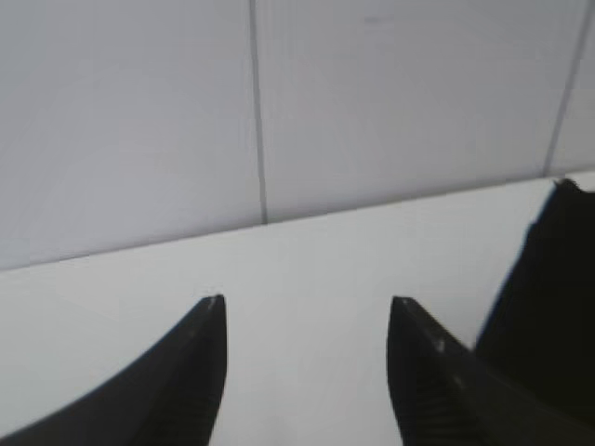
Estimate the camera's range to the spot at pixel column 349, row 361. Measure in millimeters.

364

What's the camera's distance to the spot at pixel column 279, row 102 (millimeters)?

510

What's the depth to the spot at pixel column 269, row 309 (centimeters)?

42.4

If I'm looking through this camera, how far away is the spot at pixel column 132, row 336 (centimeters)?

40.1

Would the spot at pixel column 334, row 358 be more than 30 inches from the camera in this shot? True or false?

False.

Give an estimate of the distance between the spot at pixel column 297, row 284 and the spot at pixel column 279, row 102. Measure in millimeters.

203

